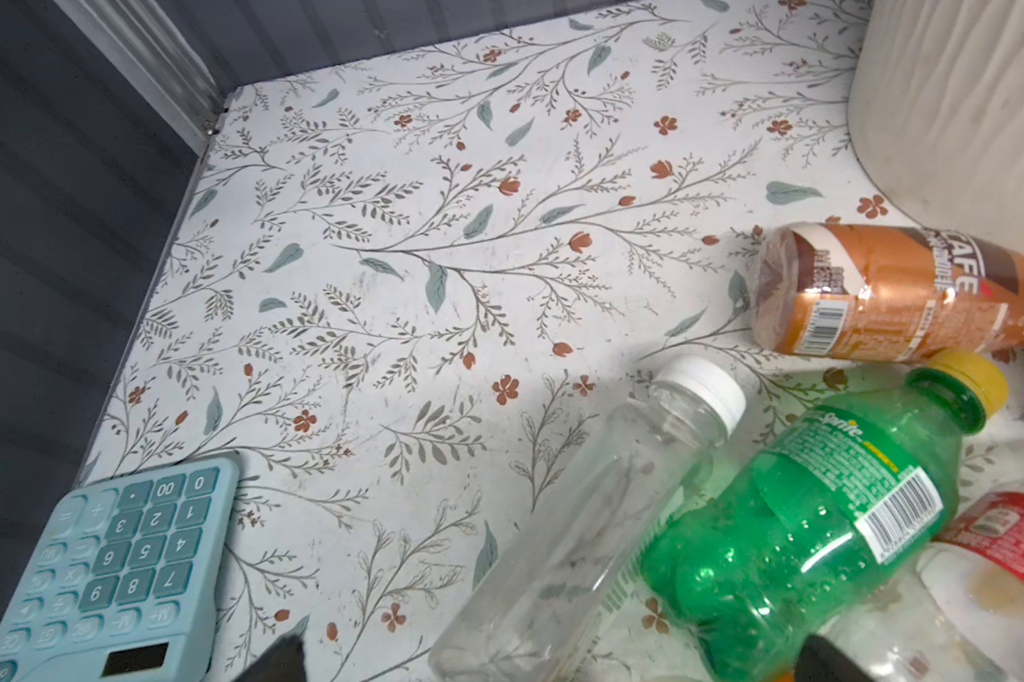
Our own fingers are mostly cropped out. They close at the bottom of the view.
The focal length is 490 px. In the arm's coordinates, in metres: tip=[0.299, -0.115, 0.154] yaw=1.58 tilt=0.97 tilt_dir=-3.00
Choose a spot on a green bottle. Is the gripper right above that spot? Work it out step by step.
Green bottle: at (847, 496)
Going straight down, the gripper lands at: (605, 668)
Gap right in the picture ≈ 0.092 m
Gap up in the picture ≈ 0.049 m
Picture right, in the arm's axes = (cos(yaw), sin(yaw)) = (cos(1.58), sin(1.58)) = (-0.009, 1.000)
Picture up, in the arm's axes = (-sin(yaw), cos(yaw)) = (-1.000, -0.009)
Move = gap right × picture right + gap up × picture up = 0.092 × (-0.009, 1.000) + 0.049 × (-1.000, -0.009) = (-0.050, 0.092) m
Target = tip + move = (0.299, -0.115) + (-0.050, 0.092) = (0.249, -0.023) m
Length of the move = √((-0.050)² + 0.092²) = 0.105 m
Lined up (within 0.02 m)? 0.105 ≥ 0.02, so no
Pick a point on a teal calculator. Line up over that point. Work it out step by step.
Teal calculator: at (100, 651)
Going straight down, the gripper lands at: (605, 668)
Gap right in the picture ≈ -0.244 m
Gap up in the picture ≈ 0.008 m
Picture right, in the arm's axes = (cos(yaw), sin(yaw)) = (cos(1.58), sin(1.58)) = (-0.009, 1.000)
Picture up, in the arm's axes = (-sin(yaw), cos(yaw)) = (-1.000, -0.009)
Move = gap right × picture right + gap up × picture up = -0.244 × (-0.009, 1.000) + 0.008 × (-1.000, -0.009) = (-0.006, -0.244) m
Target = tip + move = (0.299, -0.115) + (-0.006, -0.244) = (0.293, -0.359) m
Length of the move = √((-0.006)² + (-0.244)²) = 0.244 m
Lined up already (within 0.02 m)? 0.244 ≥ 0.02, so no
